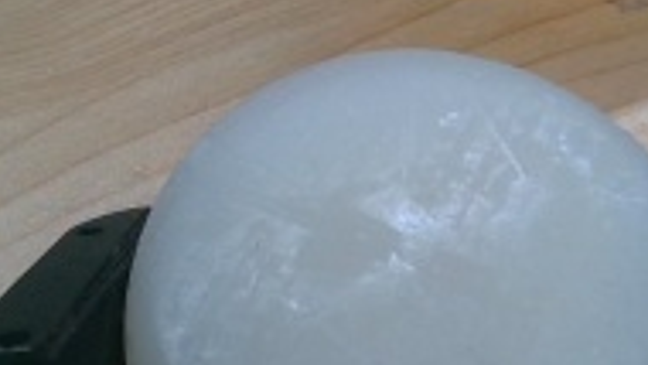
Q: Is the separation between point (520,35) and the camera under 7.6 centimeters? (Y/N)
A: N.
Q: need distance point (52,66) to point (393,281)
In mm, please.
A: About 102 millimeters.
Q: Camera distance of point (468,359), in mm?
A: About 70 millimeters.
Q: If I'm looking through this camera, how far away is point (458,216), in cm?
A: About 7.5 centimeters.
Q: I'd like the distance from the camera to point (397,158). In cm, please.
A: About 7.8 centimeters.
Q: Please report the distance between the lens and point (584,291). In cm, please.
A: About 7.3 centimeters.
